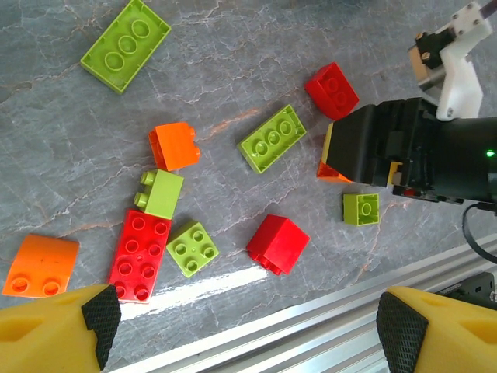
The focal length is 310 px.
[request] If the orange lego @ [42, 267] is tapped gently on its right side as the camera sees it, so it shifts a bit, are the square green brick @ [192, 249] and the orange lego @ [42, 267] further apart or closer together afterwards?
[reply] Further apart.
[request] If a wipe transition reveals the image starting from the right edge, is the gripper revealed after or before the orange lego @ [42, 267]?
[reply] Before.
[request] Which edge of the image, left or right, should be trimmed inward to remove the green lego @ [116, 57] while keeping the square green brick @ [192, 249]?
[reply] Left.
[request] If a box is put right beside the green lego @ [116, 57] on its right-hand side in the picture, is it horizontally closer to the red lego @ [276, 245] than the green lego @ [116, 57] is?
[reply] Yes.
